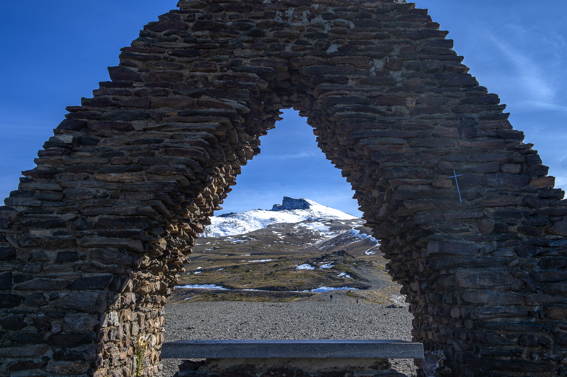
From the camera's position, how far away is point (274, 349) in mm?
3357

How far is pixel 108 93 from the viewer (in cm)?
494

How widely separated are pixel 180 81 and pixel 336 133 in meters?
2.65

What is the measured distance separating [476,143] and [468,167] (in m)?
0.39

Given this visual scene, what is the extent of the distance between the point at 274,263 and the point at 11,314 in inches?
2335

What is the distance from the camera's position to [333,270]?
43.1m

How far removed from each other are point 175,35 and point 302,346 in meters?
5.06

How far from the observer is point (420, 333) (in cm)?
580

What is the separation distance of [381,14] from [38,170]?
18.9ft

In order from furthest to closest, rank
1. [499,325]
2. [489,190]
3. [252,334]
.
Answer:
1. [252,334]
2. [489,190]
3. [499,325]

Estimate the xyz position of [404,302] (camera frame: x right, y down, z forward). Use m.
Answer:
(8.65, 8.17, 23.45)

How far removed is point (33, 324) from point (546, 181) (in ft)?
21.5

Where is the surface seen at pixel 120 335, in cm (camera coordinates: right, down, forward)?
(-213, 192, 428)

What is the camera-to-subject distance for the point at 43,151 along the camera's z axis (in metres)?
4.43

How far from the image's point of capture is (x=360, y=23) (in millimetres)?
5574

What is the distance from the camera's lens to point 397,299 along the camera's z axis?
25609 millimetres

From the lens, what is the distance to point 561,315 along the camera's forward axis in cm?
368

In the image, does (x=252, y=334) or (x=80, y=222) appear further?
(x=252, y=334)

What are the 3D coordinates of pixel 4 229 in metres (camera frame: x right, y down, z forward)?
(-3.39, 0.50, 3.98)

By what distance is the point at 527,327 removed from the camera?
366 centimetres

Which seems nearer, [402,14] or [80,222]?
[80,222]

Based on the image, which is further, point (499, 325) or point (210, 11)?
point (210, 11)

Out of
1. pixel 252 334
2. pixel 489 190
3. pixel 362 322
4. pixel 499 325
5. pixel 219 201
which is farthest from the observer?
pixel 362 322
